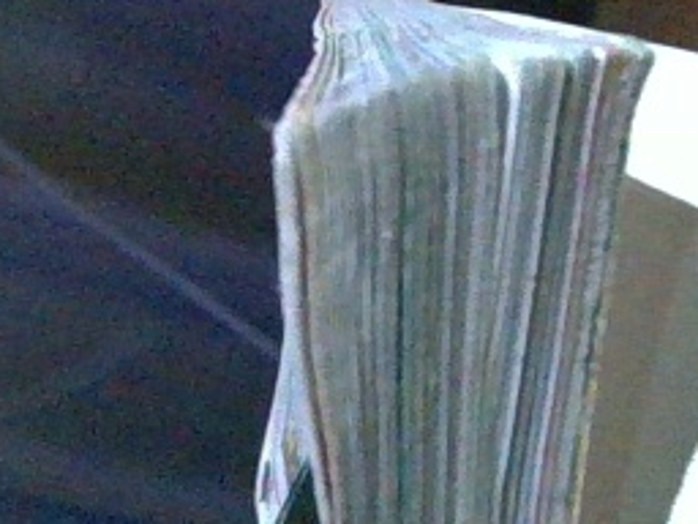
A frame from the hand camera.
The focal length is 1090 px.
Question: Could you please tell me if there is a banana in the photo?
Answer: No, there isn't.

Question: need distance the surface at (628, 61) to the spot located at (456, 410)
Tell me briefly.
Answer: Roughly 1 in.

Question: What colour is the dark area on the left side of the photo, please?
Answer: Dark blue.

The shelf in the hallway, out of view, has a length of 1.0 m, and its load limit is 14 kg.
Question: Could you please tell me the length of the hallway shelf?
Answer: 1.0 m.

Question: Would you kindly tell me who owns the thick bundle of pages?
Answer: Sorry, the photo can't show that.

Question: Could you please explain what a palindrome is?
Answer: A palindrome is a word or phrase that reads the same forwards and backwards.

